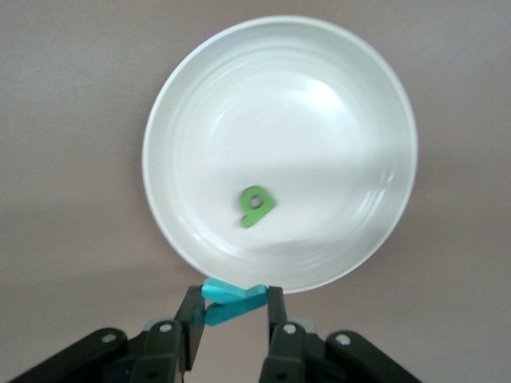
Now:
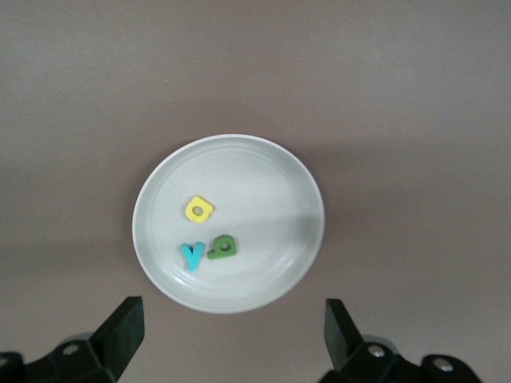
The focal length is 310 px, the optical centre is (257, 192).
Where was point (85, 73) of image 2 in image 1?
out of view
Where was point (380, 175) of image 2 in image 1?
[489, 92]
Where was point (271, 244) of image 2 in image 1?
[338, 198]
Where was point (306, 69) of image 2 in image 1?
out of view
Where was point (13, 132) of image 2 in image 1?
out of view
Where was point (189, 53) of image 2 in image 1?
out of view
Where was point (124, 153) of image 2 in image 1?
[129, 69]
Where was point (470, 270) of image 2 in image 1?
out of view
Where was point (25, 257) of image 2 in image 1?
[4, 225]
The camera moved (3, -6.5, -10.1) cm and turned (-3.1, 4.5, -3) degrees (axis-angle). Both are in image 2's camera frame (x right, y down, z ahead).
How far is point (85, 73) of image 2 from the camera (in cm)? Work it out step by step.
In image 1: out of view, so can't triangulate
Depth: about 28.2 cm
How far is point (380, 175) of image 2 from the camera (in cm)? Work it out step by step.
In image 1: (489, 92)
Lens distortion: small
With the camera's turn undone = (489, 92) rotated by (3.1, -4.5, 3) degrees = (462, 90)
Disparity in y = 90 - 175 = -85 px
Pixels from centre = 90 - 192 = -102 px
Depth = (focal length * move down - pixels from centre * move ahead) / disparity = (310 * (-6.5) - (-102) * (-10.1)) / (-85) = (-2015 - 1030.2) / (-85) = -3045.2 / (-85) = 35.8 cm
